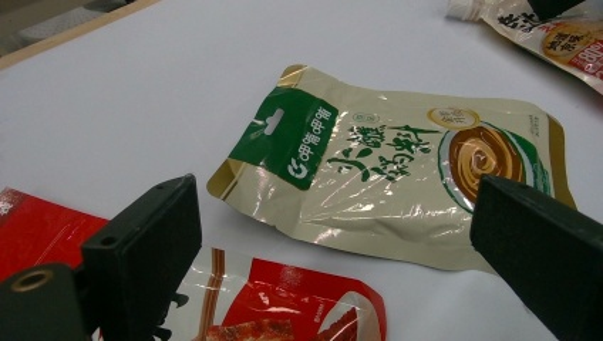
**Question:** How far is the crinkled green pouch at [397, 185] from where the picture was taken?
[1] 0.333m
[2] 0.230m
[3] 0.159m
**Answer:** [3]

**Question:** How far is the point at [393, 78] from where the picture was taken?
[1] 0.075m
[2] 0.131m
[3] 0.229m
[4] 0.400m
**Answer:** [3]

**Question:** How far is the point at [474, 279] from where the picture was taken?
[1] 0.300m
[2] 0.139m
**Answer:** [2]

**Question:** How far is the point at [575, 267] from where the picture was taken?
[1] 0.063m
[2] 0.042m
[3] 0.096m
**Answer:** [1]

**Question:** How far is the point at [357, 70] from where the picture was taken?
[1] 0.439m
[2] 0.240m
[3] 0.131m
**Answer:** [2]

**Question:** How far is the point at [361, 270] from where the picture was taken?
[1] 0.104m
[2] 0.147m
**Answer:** [2]

